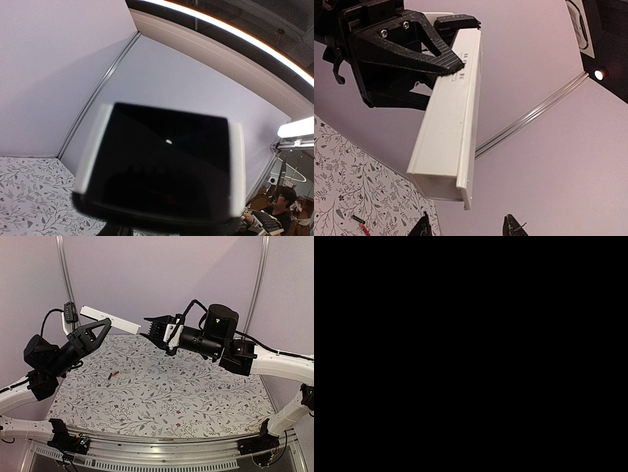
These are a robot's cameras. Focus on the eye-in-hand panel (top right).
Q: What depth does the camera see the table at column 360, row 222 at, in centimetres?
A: About 42.7 centimetres from the camera.
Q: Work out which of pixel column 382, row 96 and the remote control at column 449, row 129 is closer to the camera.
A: The closer one is the remote control at column 449, row 129.
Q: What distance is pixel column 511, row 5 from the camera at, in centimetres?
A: Roughly 55.5 centimetres from the viewpoint.
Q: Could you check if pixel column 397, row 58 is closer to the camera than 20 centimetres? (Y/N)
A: Y
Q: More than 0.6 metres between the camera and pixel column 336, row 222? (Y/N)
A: N
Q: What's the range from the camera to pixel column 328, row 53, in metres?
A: Somewhere near 0.196 metres.
